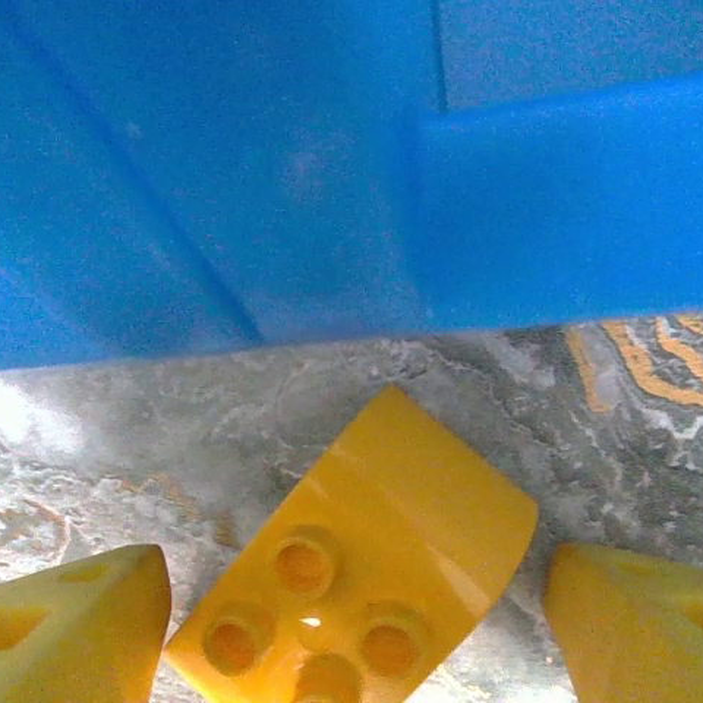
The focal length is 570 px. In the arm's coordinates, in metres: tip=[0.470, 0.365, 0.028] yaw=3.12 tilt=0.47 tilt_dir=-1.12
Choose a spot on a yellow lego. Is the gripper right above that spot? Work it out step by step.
Yellow lego: at (397, 541)
Spot straight below the gripper: (365, 568)
Offset right in the picture: about 0.008 m
Offset up in the picture: about 0.009 m
Picture right, in the arm's axes = (cos(yaw), sin(yaw)) = (cos(3.12), sin(3.12)) = (-1.000, 0.022)
Picture up, in the arm's axes = (-sin(yaw), cos(yaw)) = (-0.022, -1.000)
Move = offset right * picture right + offset up * picture up = 0.008 * (-1.000, 0.022) + 0.009 * (-0.022, -1.000) = (-0.008, -0.009) m
Goal = tip + move = (0.470, 0.365) + (-0.008, -0.009) = (0.462, 0.356) m
Distance to move = sqrt((-0.008)^2 + (-0.009)^2) = 0.012 m
Lined up (within 0.02 m)? 0.012 < 0.02, so yes
